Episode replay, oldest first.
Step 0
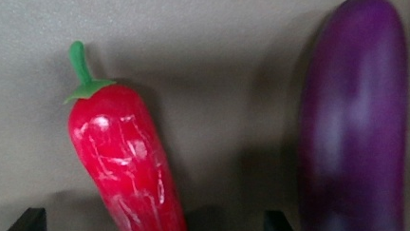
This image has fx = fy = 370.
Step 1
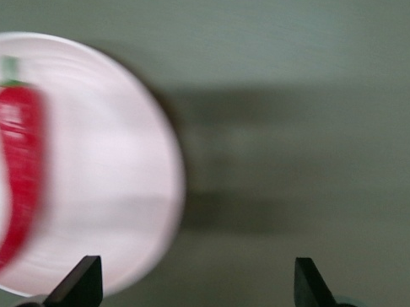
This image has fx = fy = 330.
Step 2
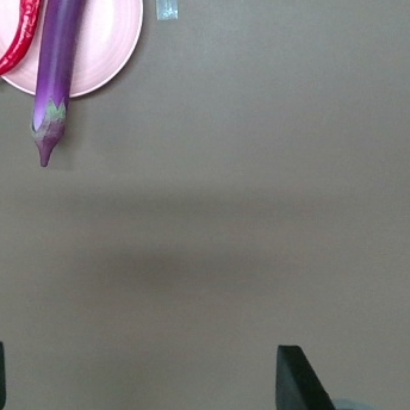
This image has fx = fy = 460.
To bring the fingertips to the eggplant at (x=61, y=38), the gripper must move one hundred nine millimetres to the left, one hundred eighty-three millimetres up and three hundred forty-eight millimetres forward.
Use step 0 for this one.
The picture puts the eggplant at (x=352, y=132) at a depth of one hundred thirty-two millimetres.
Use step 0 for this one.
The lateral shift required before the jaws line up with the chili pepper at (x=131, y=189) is eight millimetres to the left.
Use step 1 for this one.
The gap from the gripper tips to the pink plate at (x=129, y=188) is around one hundred one millimetres.
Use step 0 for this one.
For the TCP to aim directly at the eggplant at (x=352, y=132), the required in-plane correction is seventy-three millimetres to the right and forty-five millimetres up.
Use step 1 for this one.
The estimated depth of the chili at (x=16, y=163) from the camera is two hundred twenty-eight millimetres.
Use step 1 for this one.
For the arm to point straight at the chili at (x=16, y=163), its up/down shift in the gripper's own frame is forty millimetres up.
